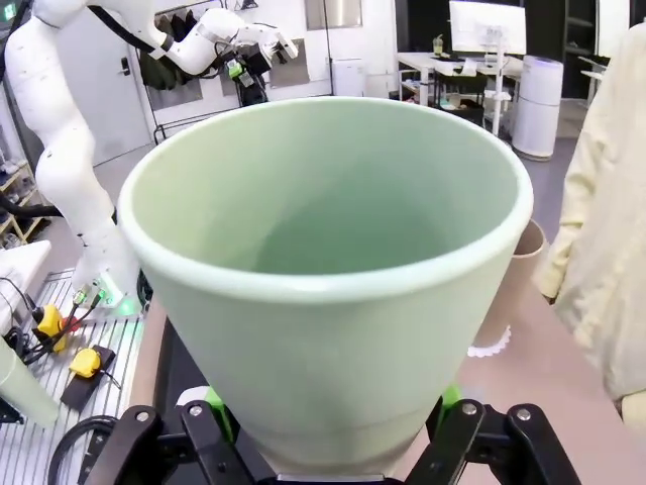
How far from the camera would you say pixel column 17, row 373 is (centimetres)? 43.8 centimetres
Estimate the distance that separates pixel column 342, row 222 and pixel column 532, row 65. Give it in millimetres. 3138 millimetres
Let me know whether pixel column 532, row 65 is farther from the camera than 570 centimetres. No
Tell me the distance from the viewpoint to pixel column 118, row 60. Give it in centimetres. 310.6 centimetres
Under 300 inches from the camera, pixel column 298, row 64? Yes
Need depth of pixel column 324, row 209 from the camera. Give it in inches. 4.8 inches
